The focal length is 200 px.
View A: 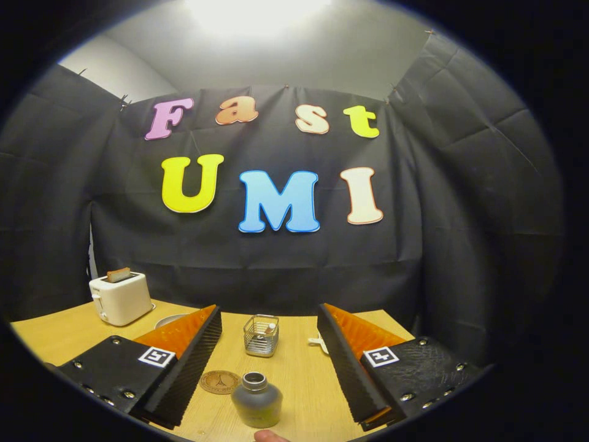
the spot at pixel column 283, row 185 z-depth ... 0.833 m
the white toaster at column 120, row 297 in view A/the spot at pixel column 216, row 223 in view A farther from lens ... the spot at pixel column 216, row 223 in view A
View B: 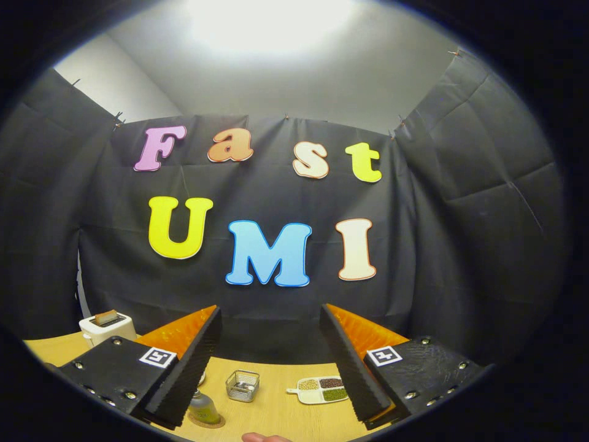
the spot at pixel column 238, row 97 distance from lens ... 1.840 m
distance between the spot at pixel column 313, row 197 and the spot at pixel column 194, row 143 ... 0.688 m
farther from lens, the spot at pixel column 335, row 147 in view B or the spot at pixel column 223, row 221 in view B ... the spot at pixel column 335, row 147 in view B
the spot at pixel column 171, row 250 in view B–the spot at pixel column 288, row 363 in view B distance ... 0.755 m
